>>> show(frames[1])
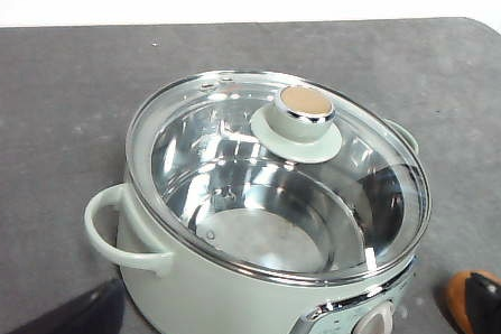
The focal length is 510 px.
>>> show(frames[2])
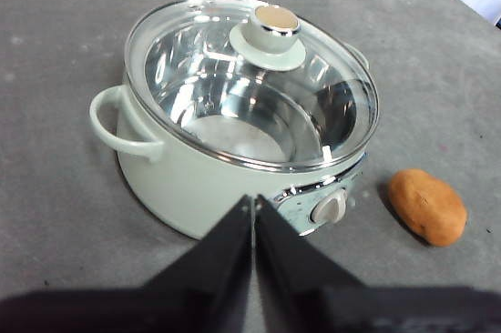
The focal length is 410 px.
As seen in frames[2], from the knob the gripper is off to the left.
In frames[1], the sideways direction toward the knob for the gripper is right.
